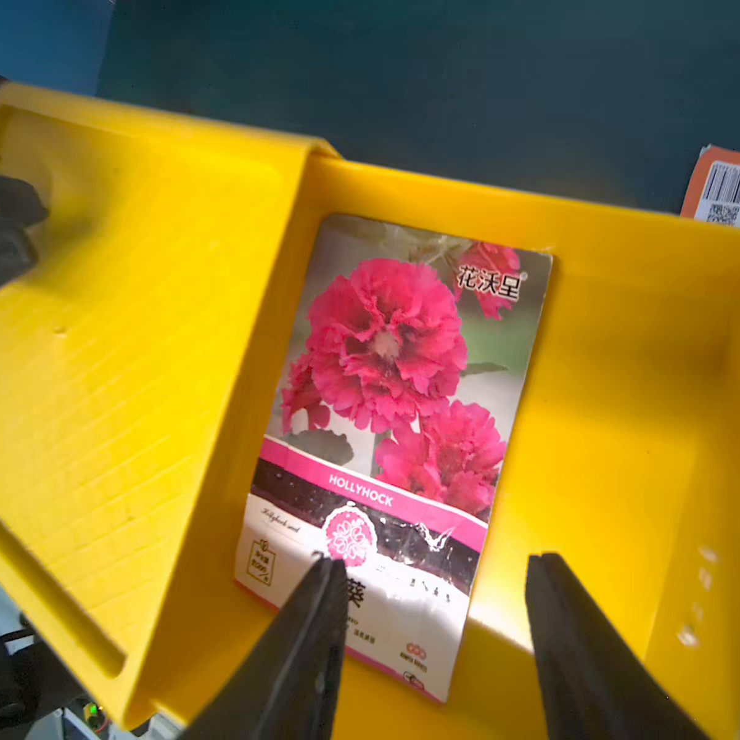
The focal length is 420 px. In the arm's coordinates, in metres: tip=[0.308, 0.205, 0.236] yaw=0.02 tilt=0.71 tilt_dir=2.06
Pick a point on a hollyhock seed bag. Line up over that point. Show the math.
Hollyhock seed bag: at (393, 384)
Spot straight below the gripper: (512, 518)
Offset right in the picture ≈ -0.044 m
Offset up in the picture ≈ 0.051 m
Picture right, in the arm's axes = (cos(yaw), sin(yaw)) = (cos(0.02), sin(0.02)) = (1.000, 0.020)
Picture up, in the arm's axes = (-sin(yaw), cos(yaw)) = (-0.020, 1.000)
Move = offset right × picture right + offset up × picture up = -0.044 × (1.000, 0.020) + 0.051 × (-0.020, 1.000) = (-0.045, 0.050) m
Target = tip + move = (0.308, 0.205) + (-0.045, 0.050) = (0.263, 0.255) m
Distance to move = √((-0.045)² + 0.050²) = 0.067 m
Lined up to begin with (within 0.02 m)? 0.067 ≥ 0.02, so no
